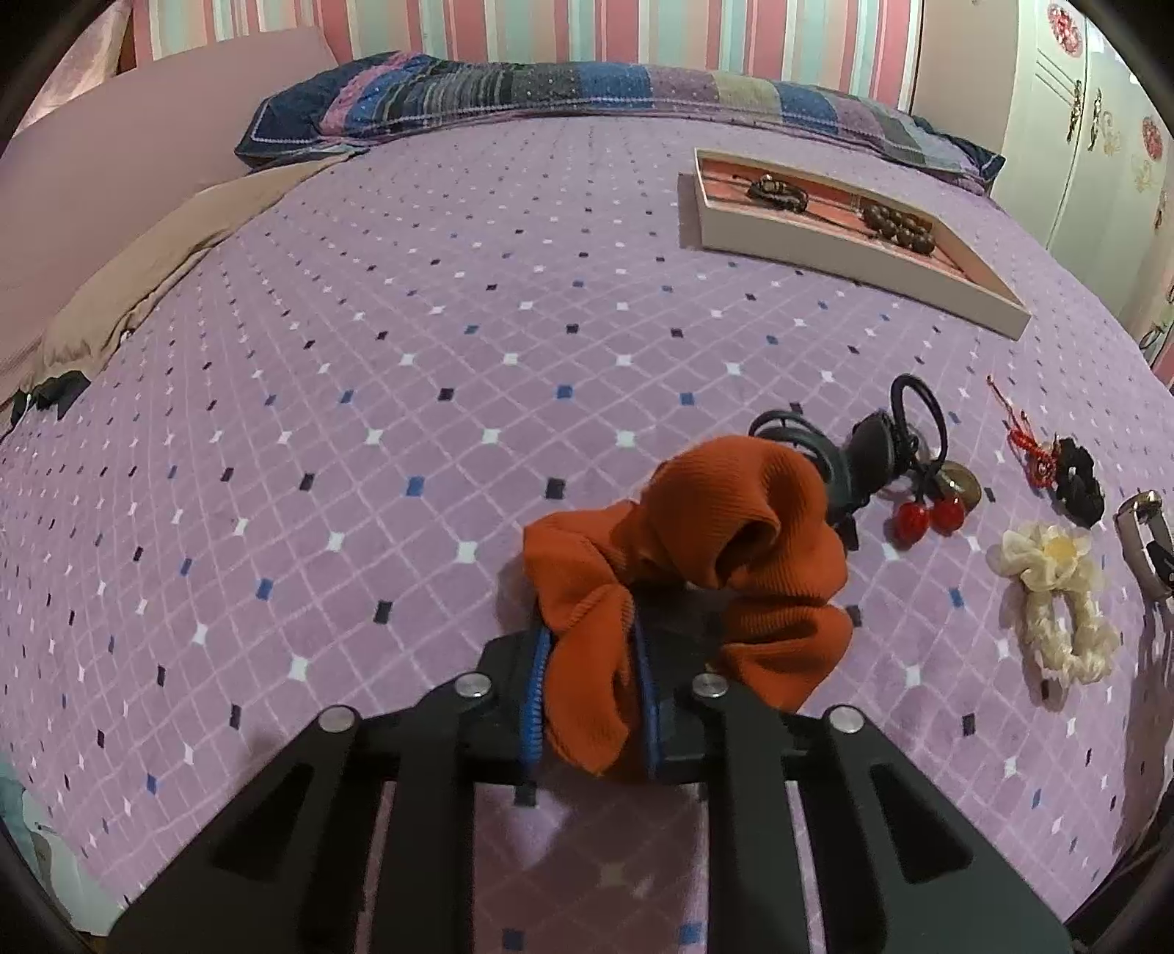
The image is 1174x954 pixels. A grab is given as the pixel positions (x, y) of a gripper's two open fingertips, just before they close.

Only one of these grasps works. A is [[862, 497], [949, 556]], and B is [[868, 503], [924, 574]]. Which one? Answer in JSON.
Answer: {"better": "A", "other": "slips"}

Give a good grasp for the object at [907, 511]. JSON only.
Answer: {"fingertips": [[878, 494], [936, 558]]}

